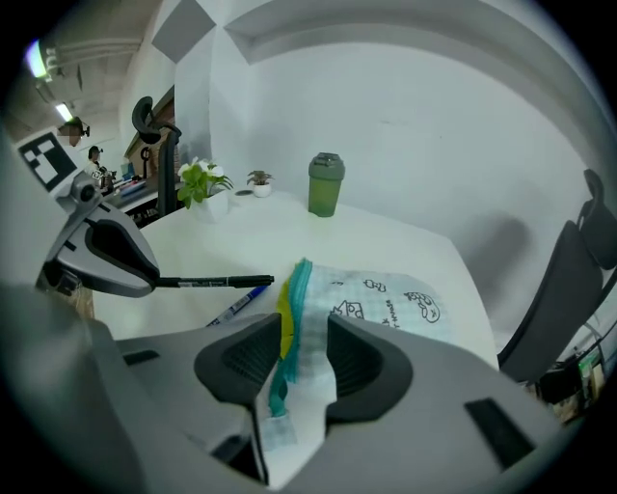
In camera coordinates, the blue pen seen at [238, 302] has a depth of 15.7 cm.
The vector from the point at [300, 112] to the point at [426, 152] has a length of 45.3 cm.
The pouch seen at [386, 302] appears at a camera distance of 12.0 cm.
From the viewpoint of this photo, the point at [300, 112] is 42.8 cm away.
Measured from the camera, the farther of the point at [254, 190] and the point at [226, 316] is the point at [254, 190].
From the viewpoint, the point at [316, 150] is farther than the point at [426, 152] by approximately 15.2 cm.
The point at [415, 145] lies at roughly 33.7 cm from the camera.
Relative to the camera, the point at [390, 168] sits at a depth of 40.9 cm.
